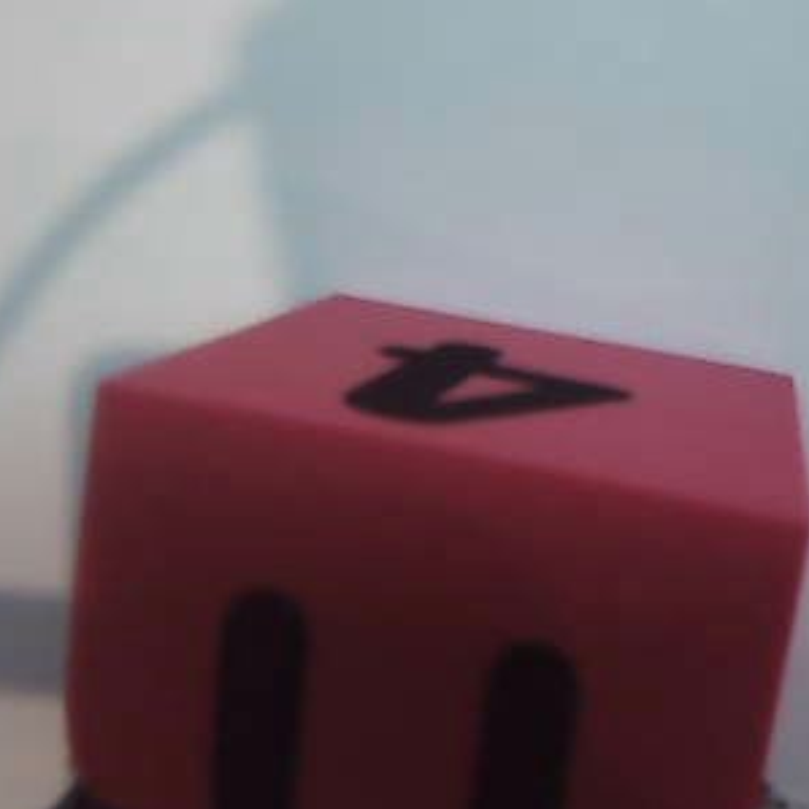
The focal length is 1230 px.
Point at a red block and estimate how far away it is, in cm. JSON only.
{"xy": [439, 583], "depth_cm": 7.9}
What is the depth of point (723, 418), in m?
0.103
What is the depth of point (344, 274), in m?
0.135
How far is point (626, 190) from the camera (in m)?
0.130
